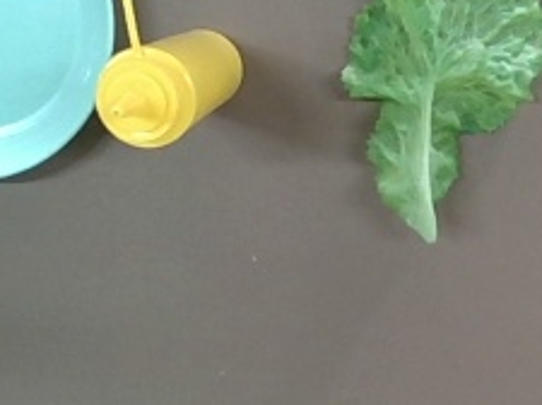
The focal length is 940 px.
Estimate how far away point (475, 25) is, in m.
0.550
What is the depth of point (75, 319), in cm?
61.5
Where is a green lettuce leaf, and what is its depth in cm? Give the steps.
Location: (456, 39)
Opposite edges: (354, 26), (500, 125)
Span in pixels = √((500 − 354)² + (125 − 26)²) = 176 px
True span ≈ 10.7 cm
Depth = focal length × true span / span in pixels = 940 × 10.7 / 176 = 57.1 cm
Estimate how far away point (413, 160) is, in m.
0.555
